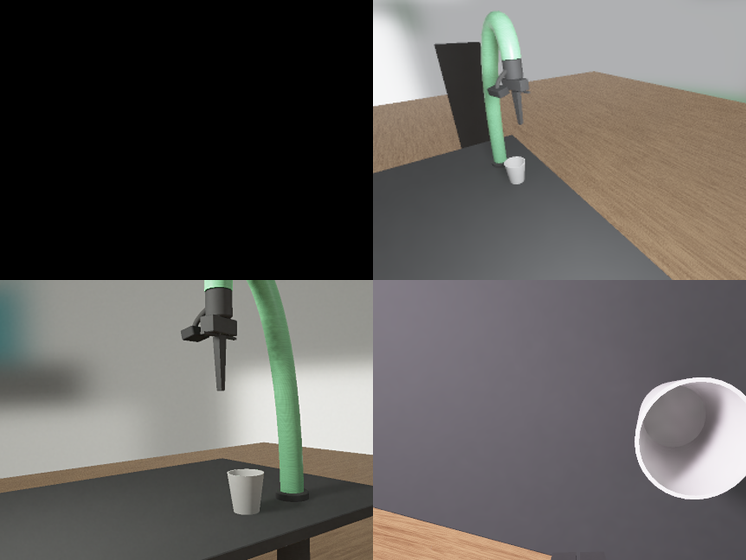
1. The cup located at (x=697, y=437) and pixel (x=713, y=352): distance?
A) 7.8cm
B) 3.9cm
C) 1.9cm
D) 15.7cm
A
2. What distance is the cup located at (x=697, y=437) from the camera at?
A) 27.2cm
B) 66.1cm
C) 42.4cm
D) 103.0cm
C
3. Please tell me the depth of pixel (x=653, y=534) as seen from the camera.
A) 45.1cm
B) 76.0cm
C) 128.2cm
D) 26.8cm
A
